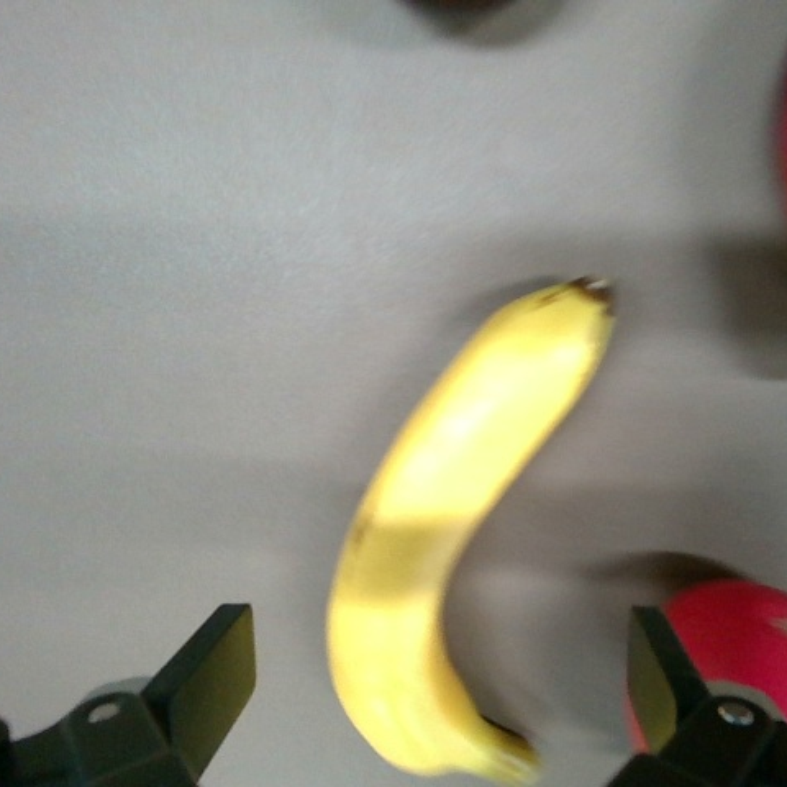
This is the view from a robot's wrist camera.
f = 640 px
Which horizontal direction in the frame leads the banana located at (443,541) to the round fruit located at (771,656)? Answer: Right.
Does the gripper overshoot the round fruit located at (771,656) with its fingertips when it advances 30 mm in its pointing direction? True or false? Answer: True.
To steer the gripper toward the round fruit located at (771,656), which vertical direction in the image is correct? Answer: Down.
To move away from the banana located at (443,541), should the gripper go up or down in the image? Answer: Down.
